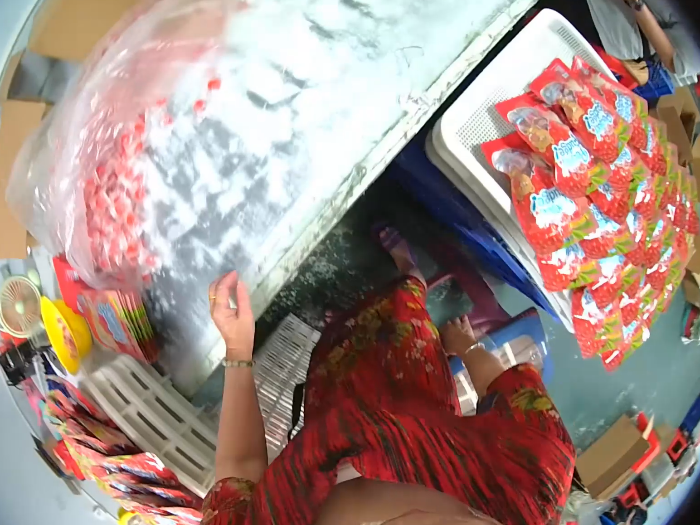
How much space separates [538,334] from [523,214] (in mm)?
344

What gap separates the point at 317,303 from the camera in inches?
43.66

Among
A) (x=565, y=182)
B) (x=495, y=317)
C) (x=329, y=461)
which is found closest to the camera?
(x=329, y=461)

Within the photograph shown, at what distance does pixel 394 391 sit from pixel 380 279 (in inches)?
23.64

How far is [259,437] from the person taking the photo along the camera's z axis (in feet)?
1.030

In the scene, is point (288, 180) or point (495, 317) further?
point (495, 317)

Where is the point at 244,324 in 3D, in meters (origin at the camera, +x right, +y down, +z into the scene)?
(-0.142, 0.084, 0.354)

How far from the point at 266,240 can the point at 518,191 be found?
1.311ft

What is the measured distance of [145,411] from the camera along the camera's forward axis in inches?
14.40

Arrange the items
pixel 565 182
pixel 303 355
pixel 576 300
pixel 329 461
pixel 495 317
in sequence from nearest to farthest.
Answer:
1. pixel 329 461
2. pixel 565 182
3. pixel 576 300
4. pixel 495 317
5. pixel 303 355

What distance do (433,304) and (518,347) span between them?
0.498 meters

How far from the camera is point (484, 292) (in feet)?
2.375

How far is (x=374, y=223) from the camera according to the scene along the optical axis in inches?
38.61

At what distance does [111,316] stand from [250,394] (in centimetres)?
33.5

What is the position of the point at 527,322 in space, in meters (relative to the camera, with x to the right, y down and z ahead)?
(0.416, 0.136, 0.546)

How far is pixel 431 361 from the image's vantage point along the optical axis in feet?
1.568

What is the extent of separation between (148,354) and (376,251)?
0.791 meters

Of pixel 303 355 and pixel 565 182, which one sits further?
pixel 303 355

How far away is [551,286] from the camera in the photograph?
1.192ft

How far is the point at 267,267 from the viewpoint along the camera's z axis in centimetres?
40.1

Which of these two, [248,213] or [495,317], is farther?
[495,317]

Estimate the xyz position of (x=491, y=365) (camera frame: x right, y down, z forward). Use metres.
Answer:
(0.219, 0.156, 0.371)

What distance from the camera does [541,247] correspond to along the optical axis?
0.355 m
